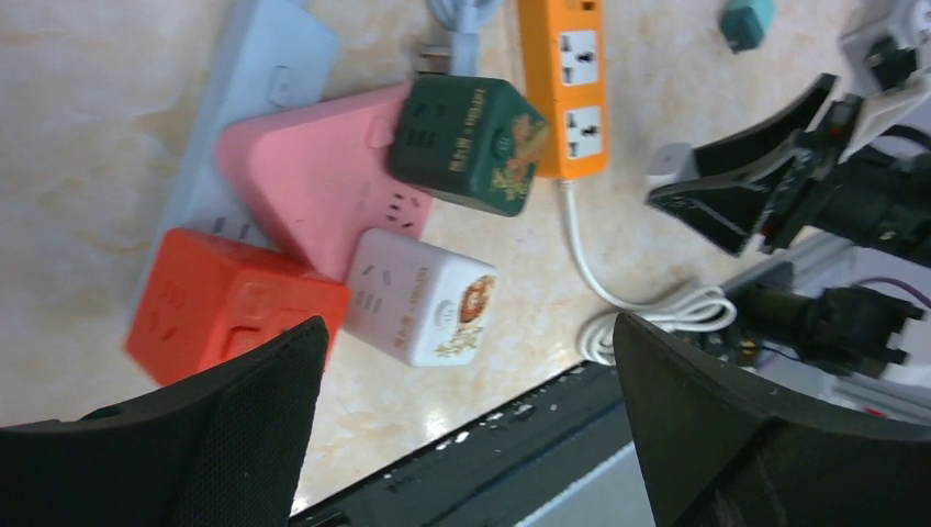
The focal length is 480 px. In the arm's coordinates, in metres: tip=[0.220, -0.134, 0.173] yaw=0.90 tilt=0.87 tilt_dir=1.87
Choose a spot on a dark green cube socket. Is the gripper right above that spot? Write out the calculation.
Dark green cube socket: pixel (470, 137)
Spot straight below the gripper: (351, 268)
Offset right in the picture ≈ 0.043 m
Offset up in the picture ≈ 0.063 m
Picture right, in the arm's axes = (cos(yaw), sin(yaw)) = (cos(0.90), sin(0.90)) = (0.622, 0.783)
Picture up, in the arm's axes = (-sin(yaw), cos(yaw)) = (-0.783, 0.622)
Move = offset right × picture right + offset up × picture up = 0.043 × (0.622, 0.783) + 0.063 × (-0.783, 0.622) = (-0.023, 0.073) m
Target = tip + move = (0.220, -0.134) + (-0.023, 0.073) = (0.197, -0.061) m
Length of the move = √((-0.023)² + 0.073²) = 0.077 m
Lined up (within 0.02 m)? 0.077 ≥ 0.02, so no
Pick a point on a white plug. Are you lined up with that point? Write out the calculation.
White plug: pixel (422, 286)
Spot straight below the gripper: (351, 268)
Offset right in the picture ≈ 0.018 m
Offset up in the picture ≈ -0.004 m
Picture right, in the arm's axes = (cos(yaw), sin(yaw)) = (cos(0.90), sin(0.90)) = (0.622, 0.783)
Picture up, in the arm's axes = (-sin(yaw), cos(yaw)) = (-0.783, 0.622)
Move = offset right × picture right + offset up × picture up = 0.018 × (0.622, 0.783) + (-0.004) × (-0.783, 0.622) = (0.014, 0.012) m
Target = tip + move = (0.220, -0.134) + (0.014, 0.012) = (0.234, -0.122) m
Length of the move = √(0.014² + 0.012²) = 0.018 m
Lined up (within 0.02 m)? 0.018 < 0.02, so yes
